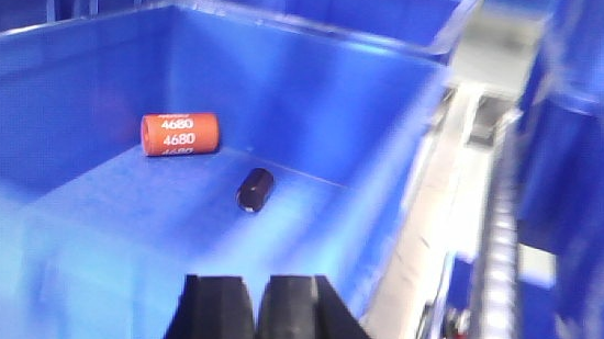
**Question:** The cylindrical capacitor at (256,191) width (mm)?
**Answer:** 30

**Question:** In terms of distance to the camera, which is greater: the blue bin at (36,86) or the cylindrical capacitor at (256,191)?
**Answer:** cylindrical capacitor

